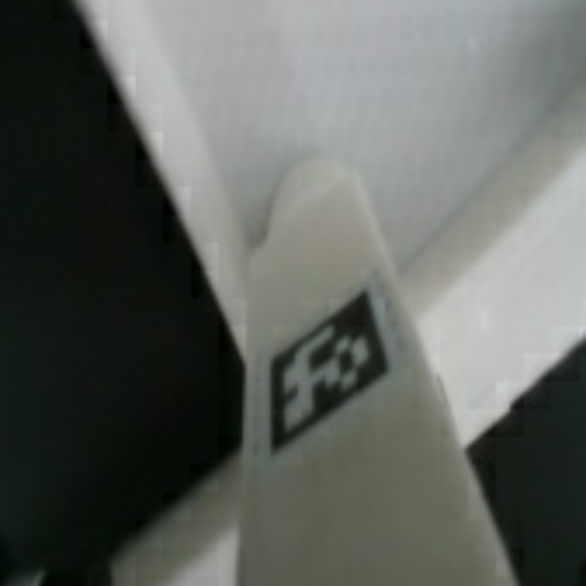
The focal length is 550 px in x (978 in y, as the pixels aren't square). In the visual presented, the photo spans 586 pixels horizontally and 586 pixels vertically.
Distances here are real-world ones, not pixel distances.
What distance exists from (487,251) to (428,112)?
0.108ft

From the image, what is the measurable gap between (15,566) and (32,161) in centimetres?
8.8

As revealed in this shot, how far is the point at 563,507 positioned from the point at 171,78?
0.533ft

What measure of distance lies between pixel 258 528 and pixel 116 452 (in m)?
0.130

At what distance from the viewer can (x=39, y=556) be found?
0.203 meters

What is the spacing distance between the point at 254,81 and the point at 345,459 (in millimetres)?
104

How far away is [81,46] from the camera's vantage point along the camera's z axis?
0.550 ft

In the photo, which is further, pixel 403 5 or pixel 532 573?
pixel 532 573

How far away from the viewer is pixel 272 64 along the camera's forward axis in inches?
6.56

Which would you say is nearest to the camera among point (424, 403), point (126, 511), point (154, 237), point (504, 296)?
point (424, 403)

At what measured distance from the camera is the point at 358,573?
0.065m

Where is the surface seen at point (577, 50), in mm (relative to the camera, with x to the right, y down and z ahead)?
(86, -41, 166)

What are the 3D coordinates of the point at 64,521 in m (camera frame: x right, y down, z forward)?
(-0.083, 0.047, 0.200)

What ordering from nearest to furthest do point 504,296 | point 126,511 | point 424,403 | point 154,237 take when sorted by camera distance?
point 424,403 < point 504,296 < point 154,237 < point 126,511

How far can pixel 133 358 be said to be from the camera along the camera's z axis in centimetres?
18.8

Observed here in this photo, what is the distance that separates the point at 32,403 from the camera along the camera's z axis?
0.626 ft

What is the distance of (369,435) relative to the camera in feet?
0.260

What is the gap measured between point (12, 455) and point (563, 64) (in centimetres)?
19.6

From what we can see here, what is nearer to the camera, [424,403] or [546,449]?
[424,403]

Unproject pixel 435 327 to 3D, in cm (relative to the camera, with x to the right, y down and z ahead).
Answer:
(4.1, 0.6, 15.6)

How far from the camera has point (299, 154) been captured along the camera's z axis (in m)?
0.172

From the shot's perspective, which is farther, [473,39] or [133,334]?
[133,334]

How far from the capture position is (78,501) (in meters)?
0.198
